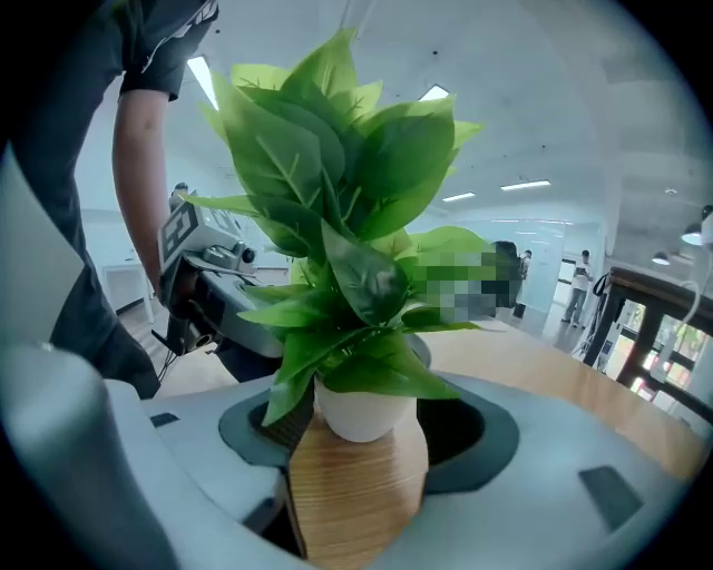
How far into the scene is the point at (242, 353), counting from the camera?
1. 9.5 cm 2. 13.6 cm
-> 2. 13.6 cm
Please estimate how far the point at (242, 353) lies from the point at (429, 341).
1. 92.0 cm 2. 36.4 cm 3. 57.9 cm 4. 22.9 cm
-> 2. 36.4 cm
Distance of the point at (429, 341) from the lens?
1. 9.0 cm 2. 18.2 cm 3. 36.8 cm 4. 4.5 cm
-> 3. 36.8 cm
